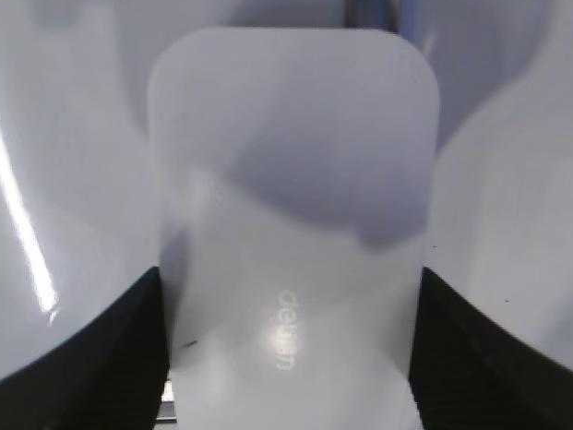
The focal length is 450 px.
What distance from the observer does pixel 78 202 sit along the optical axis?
14.1 centimetres

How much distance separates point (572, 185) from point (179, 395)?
0.14 metres

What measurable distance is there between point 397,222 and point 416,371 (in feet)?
0.12

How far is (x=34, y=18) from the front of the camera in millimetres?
116

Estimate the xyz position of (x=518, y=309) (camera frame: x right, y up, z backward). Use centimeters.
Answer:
(8.7, -3.5, -17.1)

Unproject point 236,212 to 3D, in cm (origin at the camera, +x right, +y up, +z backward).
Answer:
(-1.1, 0.1, -10.0)

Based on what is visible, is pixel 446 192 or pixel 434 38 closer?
pixel 434 38

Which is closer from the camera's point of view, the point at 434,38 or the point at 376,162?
the point at 376,162

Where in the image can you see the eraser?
(290, 233)

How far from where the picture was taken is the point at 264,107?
9.3 centimetres

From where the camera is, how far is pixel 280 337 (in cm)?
11.1

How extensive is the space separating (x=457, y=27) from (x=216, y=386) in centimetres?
11.4

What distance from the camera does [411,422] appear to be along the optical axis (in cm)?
20.1

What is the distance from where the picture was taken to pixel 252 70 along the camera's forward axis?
3.58 inches

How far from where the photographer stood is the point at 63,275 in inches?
6.07

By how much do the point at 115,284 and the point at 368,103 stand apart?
0.358 ft

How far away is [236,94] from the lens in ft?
0.30

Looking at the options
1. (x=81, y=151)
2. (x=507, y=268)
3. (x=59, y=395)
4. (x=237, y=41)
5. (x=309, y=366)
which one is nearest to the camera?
(x=59, y=395)
